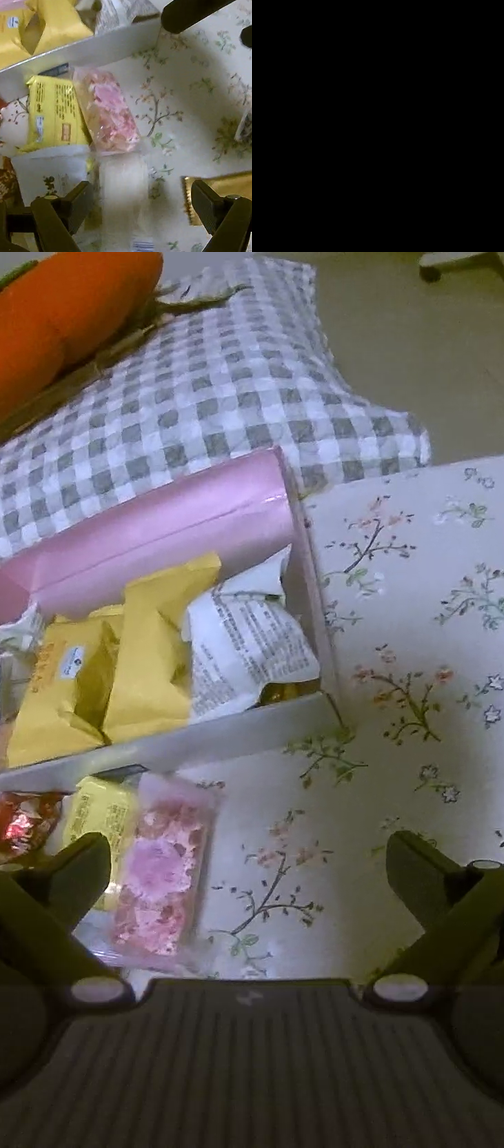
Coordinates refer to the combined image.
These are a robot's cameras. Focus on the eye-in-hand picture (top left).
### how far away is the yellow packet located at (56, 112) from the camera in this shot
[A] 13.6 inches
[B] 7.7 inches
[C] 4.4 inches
B

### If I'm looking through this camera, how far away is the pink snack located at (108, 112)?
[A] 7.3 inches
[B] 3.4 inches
A

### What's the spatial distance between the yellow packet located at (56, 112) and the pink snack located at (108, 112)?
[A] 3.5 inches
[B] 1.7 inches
B

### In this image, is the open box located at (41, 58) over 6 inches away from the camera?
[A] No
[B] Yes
B

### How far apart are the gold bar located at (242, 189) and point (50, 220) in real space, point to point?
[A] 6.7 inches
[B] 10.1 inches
A

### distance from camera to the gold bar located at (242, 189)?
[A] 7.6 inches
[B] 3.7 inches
A

